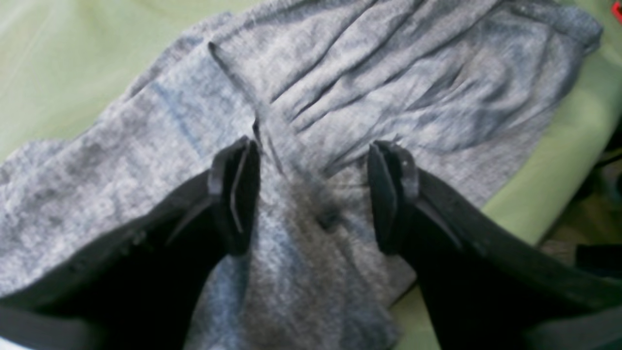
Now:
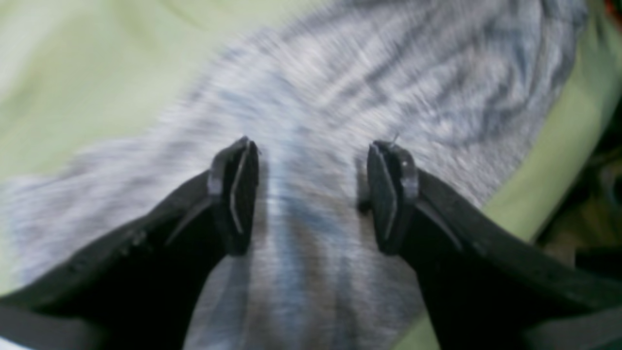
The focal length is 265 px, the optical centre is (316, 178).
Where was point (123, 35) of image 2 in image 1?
[63, 25]
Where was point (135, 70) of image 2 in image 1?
[75, 66]
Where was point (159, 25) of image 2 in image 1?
[106, 15]
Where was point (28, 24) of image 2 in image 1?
out of view
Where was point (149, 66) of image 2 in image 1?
[91, 61]
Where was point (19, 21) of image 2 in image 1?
out of view
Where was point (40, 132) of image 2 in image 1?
out of view
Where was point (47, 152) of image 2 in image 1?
out of view
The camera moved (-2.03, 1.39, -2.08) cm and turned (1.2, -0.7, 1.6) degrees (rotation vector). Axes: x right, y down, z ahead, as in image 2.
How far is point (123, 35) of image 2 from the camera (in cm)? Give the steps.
Same point in image 1: (63, 25)
Lens distortion: small
Without the rotation = (63, 25) rotated by (-1.2, 0.7, -1.6) degrees = (68, 41)
Disparity in x = 68 - 123 = -55 px
Pixels from centre = 68 - 316 = -248 px
Depth = (focal length * move right - pixels from centre * move ahead) / disparity = (265 * (-2.03) - (-248) * (-2.08)) / (-55) = (-537.95 - 515.84) / (-55) = -1053.79 / (-55) = 19.2 cm
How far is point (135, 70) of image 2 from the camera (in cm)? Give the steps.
Same point in image 1: (75, 66)
Lens distortion: small
Without the rotation = (75, 66) rotated by (-1.2, 0.7, -1.6) degrees = (80, 80)
Disparity in x = 80 - 135 = -55 px
Pixels from centre = 80 - 316 = -236 px
Depth = (focal length * move right - pixels from centre * move ahead) / disparity = (265 * (-2.03) - (-236) * (-2.08)) / (-55) = (-537.95 - 490.88) / (-55) = -1028.83 / (-55) = 18.7 cm
